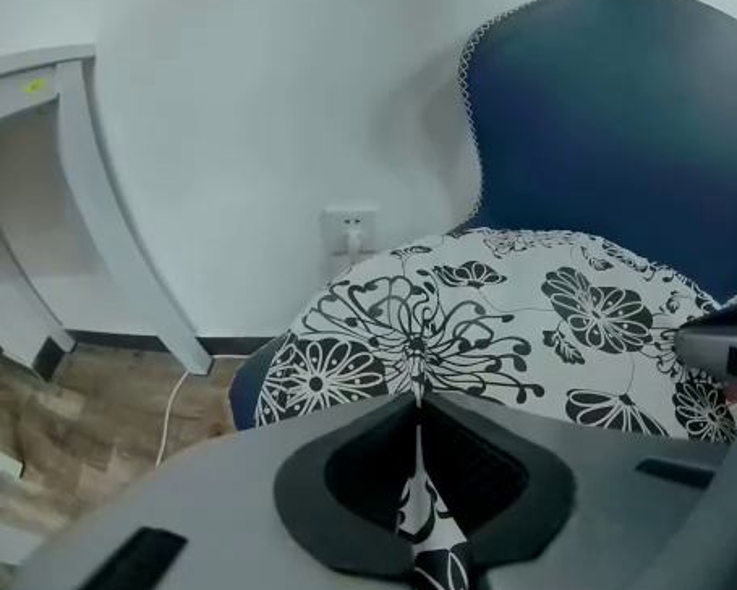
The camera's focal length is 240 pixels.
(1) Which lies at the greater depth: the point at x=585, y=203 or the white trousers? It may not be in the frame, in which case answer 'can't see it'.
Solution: can't see it
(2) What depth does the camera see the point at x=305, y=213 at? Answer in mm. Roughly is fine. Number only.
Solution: 393
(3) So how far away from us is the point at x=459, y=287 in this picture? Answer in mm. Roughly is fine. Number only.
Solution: 163
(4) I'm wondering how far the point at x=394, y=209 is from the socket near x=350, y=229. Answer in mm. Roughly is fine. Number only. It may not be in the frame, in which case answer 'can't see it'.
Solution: 82
